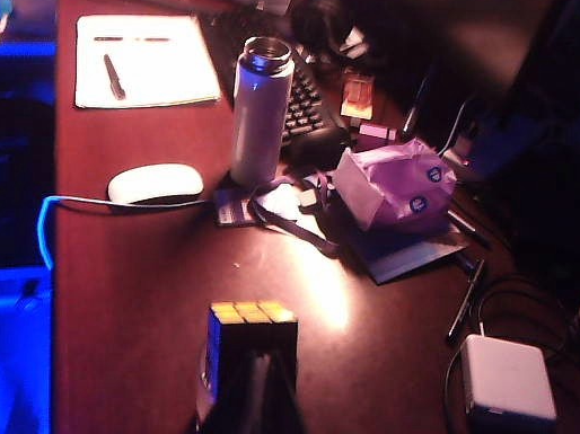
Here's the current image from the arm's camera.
To bring the power adapter to the bottle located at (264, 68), is the motion to the right or to the left in the image?
=> left
To reach the mouse, which way would the bottle need to slide across the image, right or left?
=> left
Would the bottle turn out narrow enough for fingers spreading to 80 millimeters? Write 1 for yes and 0 for no.
=> 1
relative to the mouse, is the power adapter down or up in the photo
=> down
